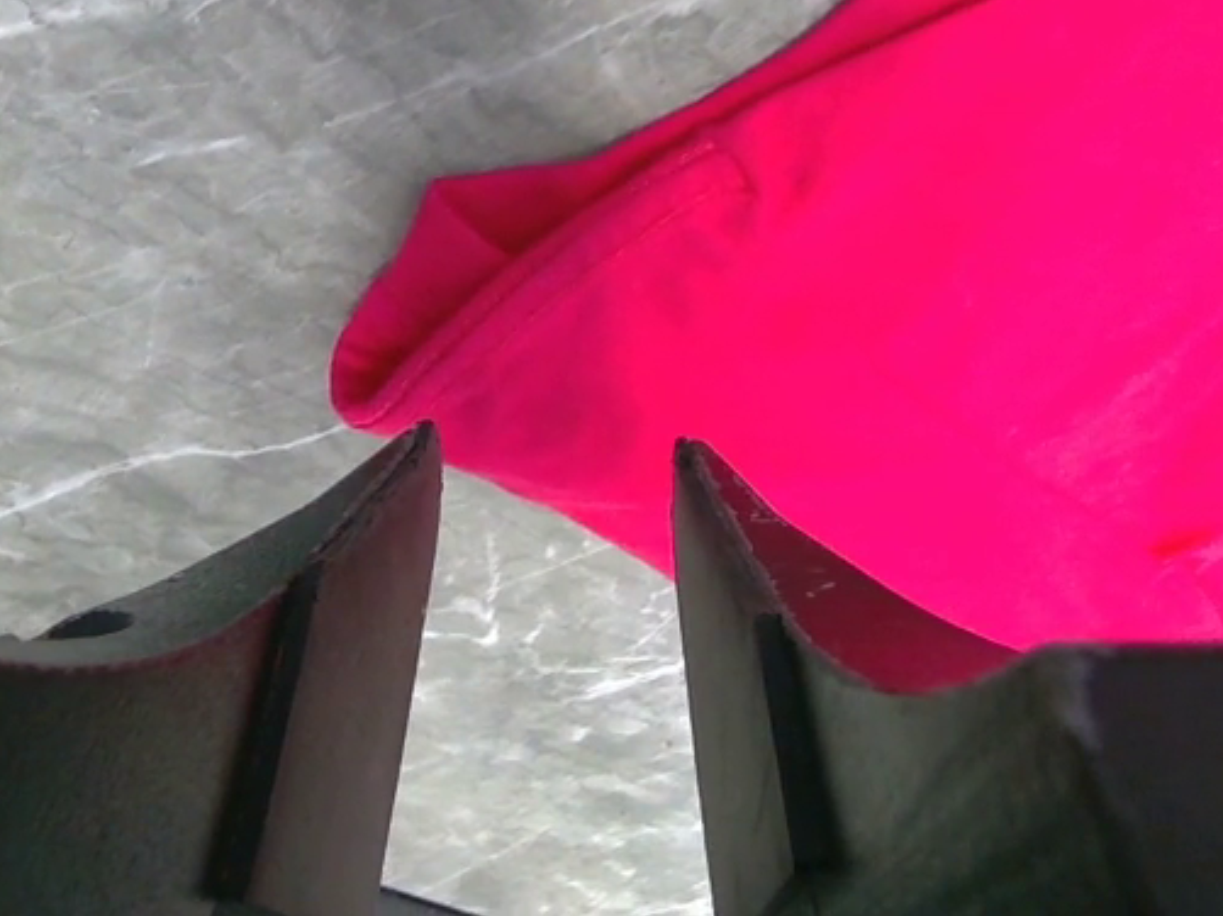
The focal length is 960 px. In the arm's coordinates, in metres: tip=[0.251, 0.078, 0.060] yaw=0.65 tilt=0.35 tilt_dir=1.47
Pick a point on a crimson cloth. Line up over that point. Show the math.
Crimson cloth: pixel (1000, 274)
Spot straight below the gripper: (510, 305)
Error right in the picture ≈ 0.109 m
Error up in the picture ≈ -0.009 m (as if seen from straight overhead; perspective puts the point's pixel above the landing spot)
Picture right, in the arm's axes = (cos(yaw), sin(yaw)) = (cos(0.65), sin(0.65)) = (0.796, 0.605)
Picture up, in the arm's axes = (-sin(yaw), cos(yaw)) = (-0.605, 0.796)
Move = error right · picture right + error up · picture up = 0.109 · (0.796, 0.605) + (-0.009) · (-0.605, 0.796) = (0.092, 0.059) m
Target = tip + move = (0.251, 0.078) + (0.092, 0.059) = (0.343, 0.137) m
Length of the move = √(0.092² + 0.059²) = 0.109 m
Lined up before the move (within 0.02 m)? 0.109 ≥ 0.02, so no
